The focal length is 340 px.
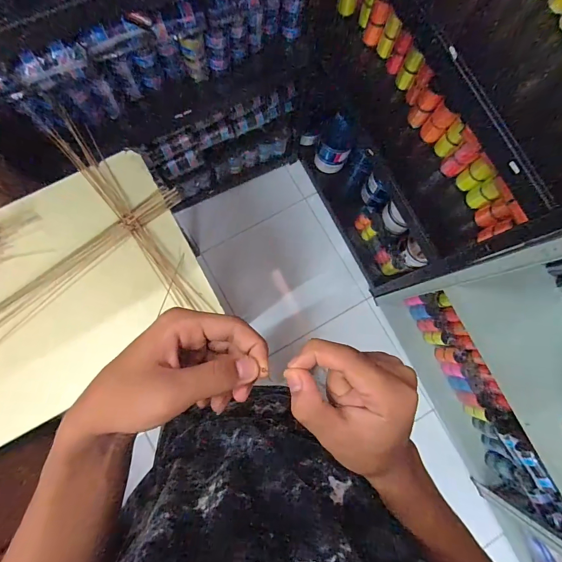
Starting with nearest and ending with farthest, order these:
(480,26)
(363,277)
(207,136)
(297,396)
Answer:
(297,396)
(480,26)
(207,136)
(363,277)

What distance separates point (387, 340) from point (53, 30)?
1.350m

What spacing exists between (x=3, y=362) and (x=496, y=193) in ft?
3.516

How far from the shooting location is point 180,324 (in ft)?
0.783

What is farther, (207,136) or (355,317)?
(355,317)

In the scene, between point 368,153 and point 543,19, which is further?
point 368,153

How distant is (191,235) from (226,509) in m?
1.282

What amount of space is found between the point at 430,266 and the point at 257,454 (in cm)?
96.3

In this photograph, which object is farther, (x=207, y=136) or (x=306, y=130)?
(x=306, y=130)

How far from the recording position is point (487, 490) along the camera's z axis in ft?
4.107

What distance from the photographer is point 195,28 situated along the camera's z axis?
75.3 centimetres

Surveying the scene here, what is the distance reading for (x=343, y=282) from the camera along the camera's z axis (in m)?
1.462

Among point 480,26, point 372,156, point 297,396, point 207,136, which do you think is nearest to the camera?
point 297,396

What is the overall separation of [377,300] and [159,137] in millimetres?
989

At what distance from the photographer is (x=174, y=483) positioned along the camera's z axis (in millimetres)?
308

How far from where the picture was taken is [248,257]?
1.545 meters

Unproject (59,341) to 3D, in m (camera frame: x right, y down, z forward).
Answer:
(-0.416, 0.112, 0.629)

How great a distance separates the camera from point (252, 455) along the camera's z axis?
0.306 metres

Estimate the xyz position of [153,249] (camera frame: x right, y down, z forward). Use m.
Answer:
(-0.240, -0.061, 0.634)

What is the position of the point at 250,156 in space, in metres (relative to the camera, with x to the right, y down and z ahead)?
(-0.119, -0.493, 1.323)

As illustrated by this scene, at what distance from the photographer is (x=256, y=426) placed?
1.107 ft

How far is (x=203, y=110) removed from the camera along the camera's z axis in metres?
0.966

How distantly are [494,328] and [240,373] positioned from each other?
82.7 cm
